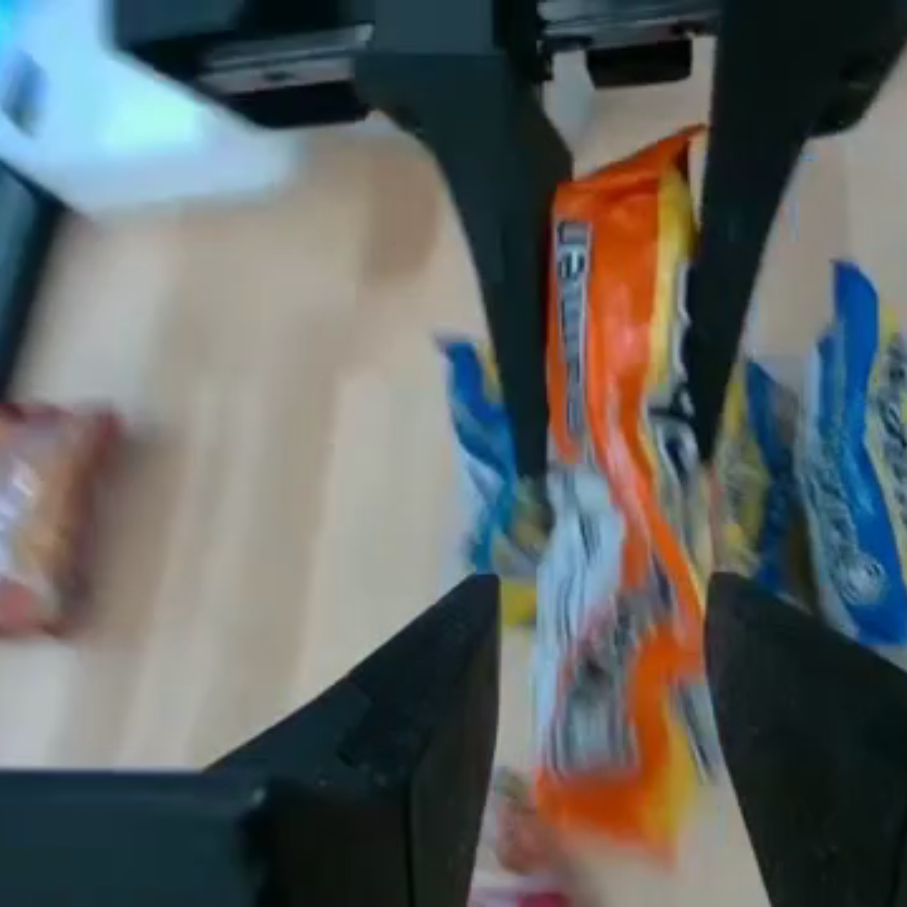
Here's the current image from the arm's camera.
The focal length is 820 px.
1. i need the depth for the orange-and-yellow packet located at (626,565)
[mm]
I'd say 144 millimeters.
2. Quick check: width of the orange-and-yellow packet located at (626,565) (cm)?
3 centimeters
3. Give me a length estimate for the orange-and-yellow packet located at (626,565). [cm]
12 centimeters end to end.
